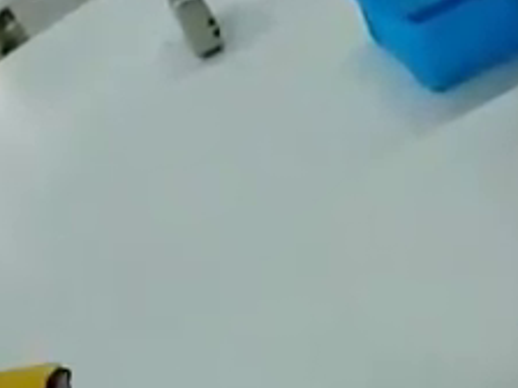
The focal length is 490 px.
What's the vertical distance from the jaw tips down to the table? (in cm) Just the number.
8.2
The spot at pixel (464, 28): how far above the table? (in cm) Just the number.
4.0
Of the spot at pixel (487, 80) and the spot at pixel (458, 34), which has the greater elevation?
spot at pixel (458, 34)
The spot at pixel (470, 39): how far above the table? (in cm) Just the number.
3.0
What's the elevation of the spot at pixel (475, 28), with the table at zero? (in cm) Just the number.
3.5
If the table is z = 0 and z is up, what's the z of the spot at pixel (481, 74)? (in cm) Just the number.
0.0
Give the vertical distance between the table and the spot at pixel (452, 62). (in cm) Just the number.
1.9
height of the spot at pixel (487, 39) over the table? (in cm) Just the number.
2.3
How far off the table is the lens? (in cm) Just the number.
19.5
